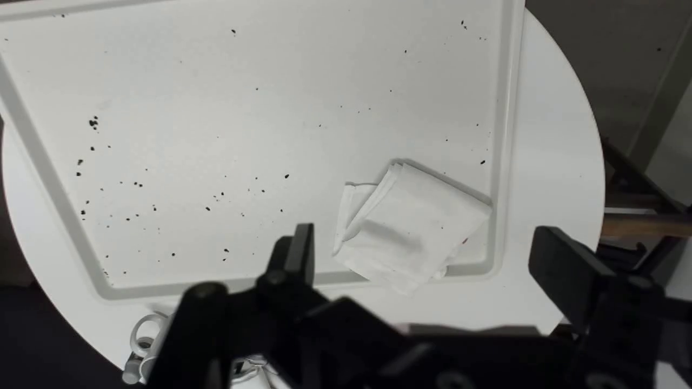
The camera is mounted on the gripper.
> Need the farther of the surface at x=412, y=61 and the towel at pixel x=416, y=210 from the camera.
The towel at pixel x=416, y=210, by depth.
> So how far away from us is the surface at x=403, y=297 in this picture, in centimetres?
66.6 centimetres from the camera.
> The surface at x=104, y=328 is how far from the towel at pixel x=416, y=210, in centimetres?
Estimated: 58.3 centimetres.
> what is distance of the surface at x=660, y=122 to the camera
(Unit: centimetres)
It's 131.3 centimetres away.
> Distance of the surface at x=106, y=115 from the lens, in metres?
The camera is 0.518 metres from the surface at x=106, y=115.
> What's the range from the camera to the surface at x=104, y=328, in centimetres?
Roughly 69.9 centimetres.
